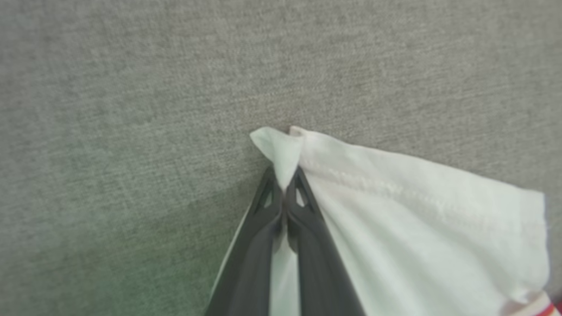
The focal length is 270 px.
What's the z-distance of the point at (13, 237) from the camera?
1: 7.6 cm
2: 3.6 cm
1: 7.6 cm

Looking at this photo, what's the depth of the point at (522, 185)?
1: 19.6 cm
2: 5.8 cm
3: 10.6 cm
4: 3.1 cm
3: 10.6 cm

From where this photo was taken, how far away is the point at (472, 51)?
1: 4.6 cm
2: 1.1 cm
3: 9.3 cm
4: 2.2 cm
3: 9.3 cm

